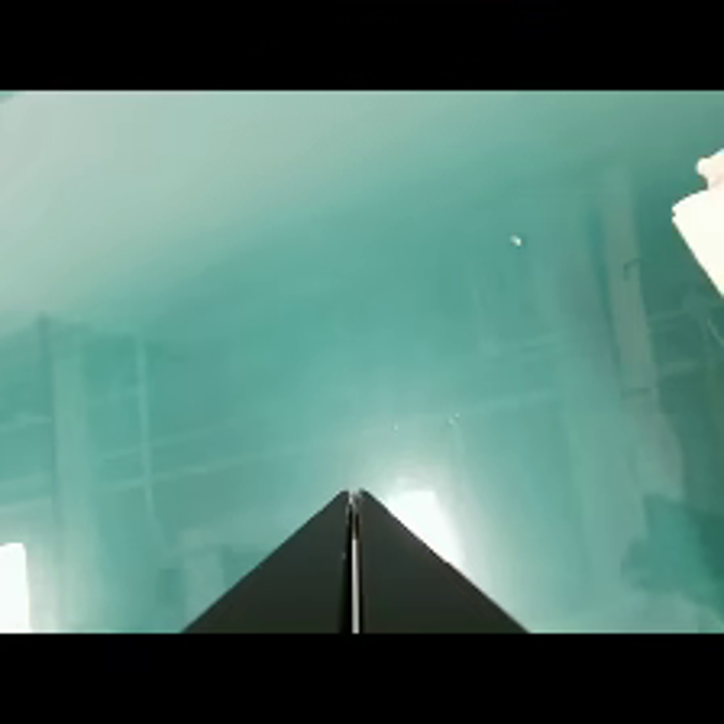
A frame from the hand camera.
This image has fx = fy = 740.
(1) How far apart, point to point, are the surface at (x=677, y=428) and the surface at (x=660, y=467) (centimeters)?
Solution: 1.9 cm or so.
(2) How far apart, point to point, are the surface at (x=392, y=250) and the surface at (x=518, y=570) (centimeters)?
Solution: 18.9 cm or so.
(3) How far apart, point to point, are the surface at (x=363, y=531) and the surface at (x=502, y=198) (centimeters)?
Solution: 30.0 cm or so.
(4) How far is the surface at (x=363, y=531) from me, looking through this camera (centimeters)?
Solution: Close to 14.6 cm.
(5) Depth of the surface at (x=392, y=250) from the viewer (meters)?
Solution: Depth: 0.425 m.
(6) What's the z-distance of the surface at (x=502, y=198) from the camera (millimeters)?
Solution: It's roughly 398 mm from the lens.
